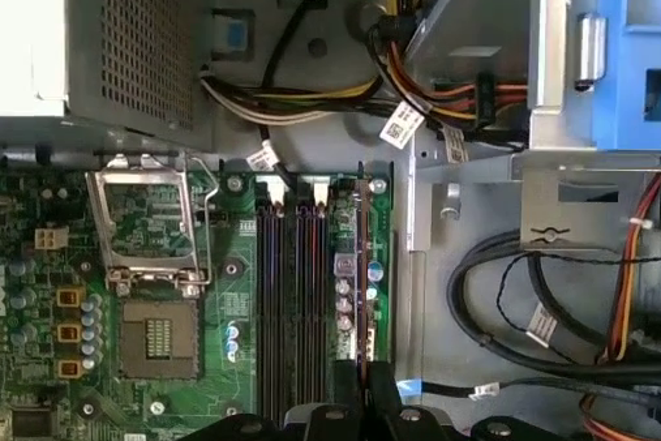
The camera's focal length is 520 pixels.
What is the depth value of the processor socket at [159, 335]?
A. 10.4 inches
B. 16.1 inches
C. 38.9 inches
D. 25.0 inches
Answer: A. 10.4 inches
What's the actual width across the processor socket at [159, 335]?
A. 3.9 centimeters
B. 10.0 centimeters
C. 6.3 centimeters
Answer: A. 3.9 centimeters
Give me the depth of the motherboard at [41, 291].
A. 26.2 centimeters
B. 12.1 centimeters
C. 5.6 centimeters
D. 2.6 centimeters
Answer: A. 26.2 centimeters
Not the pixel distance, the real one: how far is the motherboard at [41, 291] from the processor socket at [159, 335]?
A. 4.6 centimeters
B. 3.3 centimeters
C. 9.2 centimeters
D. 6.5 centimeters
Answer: D. 6.5 centimeters
